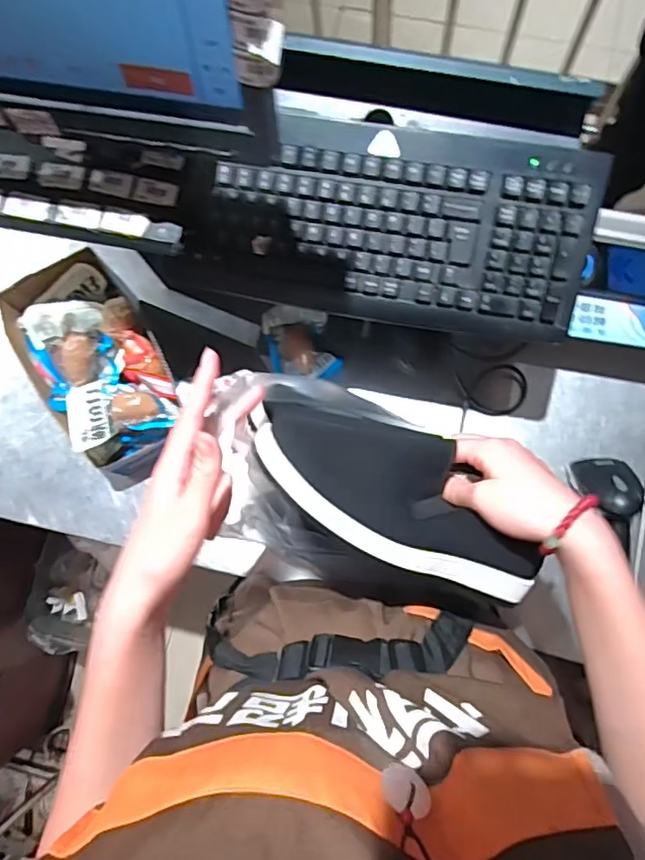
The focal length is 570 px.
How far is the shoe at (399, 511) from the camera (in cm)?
44.7
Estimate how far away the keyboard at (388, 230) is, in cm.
51.8
